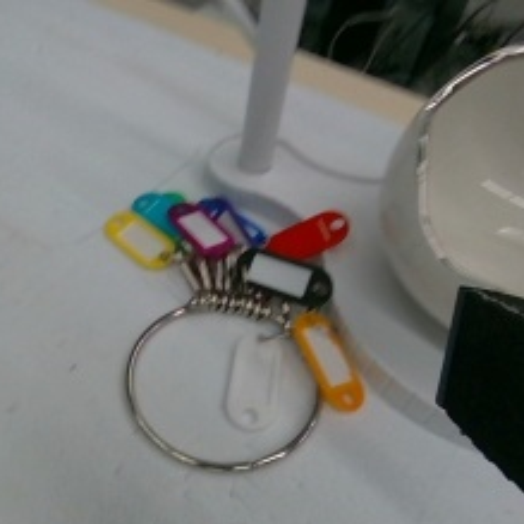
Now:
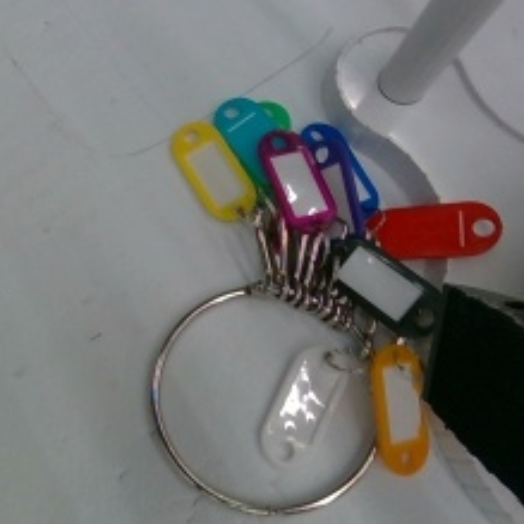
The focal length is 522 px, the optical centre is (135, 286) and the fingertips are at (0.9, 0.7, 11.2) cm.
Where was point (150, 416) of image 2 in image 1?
[131, 417]
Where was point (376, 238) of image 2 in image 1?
[268, 249]
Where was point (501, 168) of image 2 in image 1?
[335, 194]
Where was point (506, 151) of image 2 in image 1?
[334, 185]
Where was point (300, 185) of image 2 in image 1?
[204, 230]
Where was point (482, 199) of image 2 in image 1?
[330, 208]
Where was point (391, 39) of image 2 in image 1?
[235, 141]
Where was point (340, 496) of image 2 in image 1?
[306, 441]
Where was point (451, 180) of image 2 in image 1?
[306, 207]
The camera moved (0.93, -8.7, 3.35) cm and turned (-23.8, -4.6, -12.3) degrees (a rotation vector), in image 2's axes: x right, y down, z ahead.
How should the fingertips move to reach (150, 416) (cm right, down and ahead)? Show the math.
In image 1: (131, 417)
Lens distortion: small
Corrected for the turn = (131, 417) rotated by (23.8, 4.6, 12.3) degrees = (169, 199)
Disparity in y = 199 - 416 = -217 px
Pixels from centre = 199 - 286 = -87 px
Depth = (focal length · move down - pixels from centre · move ahead) / disparity = (522 · (-8.7) - (-87) · 3.35) / (-217) = (-4541.4 - (-291.45)) / (-217) = -4249.95 / (-217) = 19.6 cm
Right of the camera = (x - centre x) · depth / focal length = (150 - 135) · 19.6 / 522 = 0.6 cm
Down from the camera = (y - centre y) · depth / focal length = (416 - 286) · 19.6 / 522 = 4.9 cm
Offset = (right, down, depth) - fingertips = (0.6, 4.9, 19.6) - (0.9, 0.7, 11.2) = (-0.3, 4.2, 8.4) cm
Between the fingers? no
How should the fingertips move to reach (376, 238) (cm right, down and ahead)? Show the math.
In image 1: (268, 249)
Lens distortion: small
Corrected for the turn = (268, 249) rotated by (23.8, 4.6, 12.3) degrees = (363, 48)
Disparity in y = 48 - 238 = -190 px
Pixels from centre = 48 - 286 = -238 px
Depth = (focal length · move down - pixels from centre · move ahead) / disparity = (522 · (-8.7) - (-238) · 3.35) / (-190) = (-4541.4 - (-797.3)) / (-190) = -3744.1 / (-190) = 19.7 cm
Right of the camera = (x - centre x) · depth / focal length = (376 - 135) · 19.7 / 522 = 9.1 cm
Down from the camera = (y - centre y) · depth / focal length = (238 - 286) · 19.7 / 522 = -1.8 cm
Offset = (right, down, depth) - fingertips = (9.1, -1.8, 19.7) - (0.9, 0.7, 11.2) = (8.2, -2.5, 8.5) cm
Between the fingers? no
